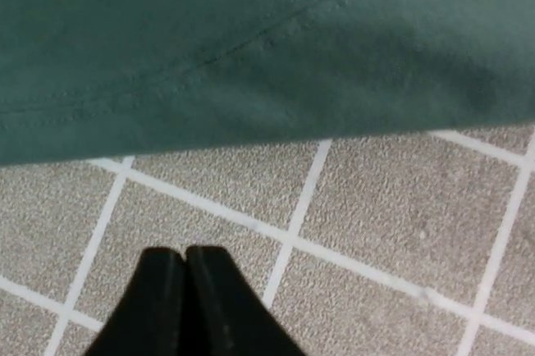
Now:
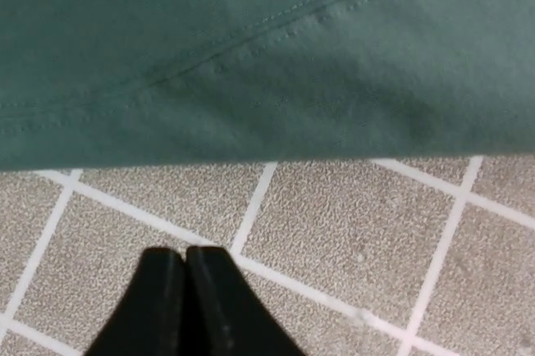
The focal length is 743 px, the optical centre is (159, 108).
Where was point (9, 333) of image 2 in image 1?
[70, 324]
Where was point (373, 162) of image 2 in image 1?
[433, 135]
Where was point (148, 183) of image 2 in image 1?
[201, 166]
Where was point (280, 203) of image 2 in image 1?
[336, 182]
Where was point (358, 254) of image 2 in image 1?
[421, 231]
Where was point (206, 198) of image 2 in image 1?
[260, 180]
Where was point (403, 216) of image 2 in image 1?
[465, 189]
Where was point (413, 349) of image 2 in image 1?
[480, 328]
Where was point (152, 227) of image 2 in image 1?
[206, 212]
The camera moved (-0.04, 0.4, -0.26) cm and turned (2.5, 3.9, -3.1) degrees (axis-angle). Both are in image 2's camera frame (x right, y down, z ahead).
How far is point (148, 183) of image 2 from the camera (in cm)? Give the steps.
Match in image 1: (201, 166)
Lens distortion: small
Without the rotation = (201, 166) rotated by (-2.5, -3.9, 3.1) degrees = (146, 199)
Disparity in y = 199 - 183 = 16 px
Pixels from centre = 199 - 108 = 91 px
Depth = (focal length * move down - pixels from centre * move ahead) / disparity = (743 * 0.4 - 91 * (-0.26)) / 16 = (297.2 - (-23.66)) / 16 = 320.86 / 16 = 20.1 cm
